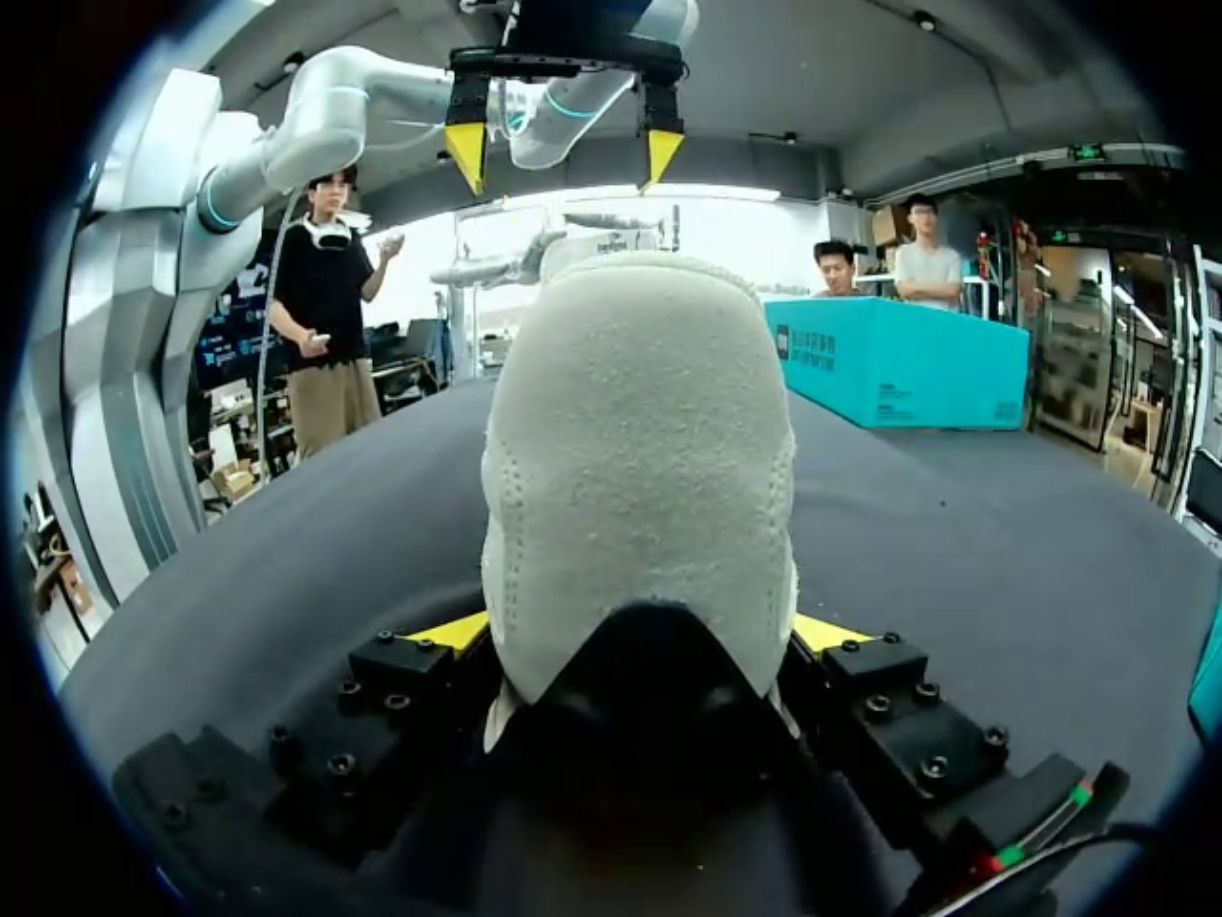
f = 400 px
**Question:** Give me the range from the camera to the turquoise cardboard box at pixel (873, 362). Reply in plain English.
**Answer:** From the lens, the turquoise cardboard box at pixel (873, 362) is about 35 cm away.

